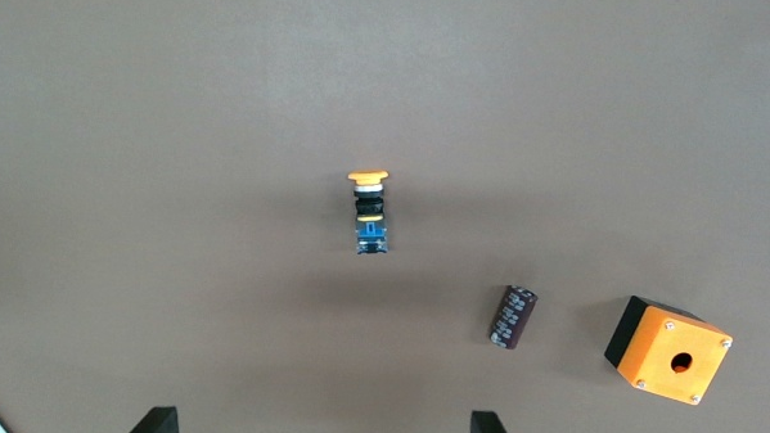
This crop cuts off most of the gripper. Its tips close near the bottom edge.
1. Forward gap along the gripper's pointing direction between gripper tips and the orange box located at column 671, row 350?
11.9 inches.
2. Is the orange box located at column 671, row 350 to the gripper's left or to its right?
Right.
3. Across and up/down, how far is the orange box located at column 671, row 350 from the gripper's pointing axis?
Right 12.3 inches, down 3.2 inches.
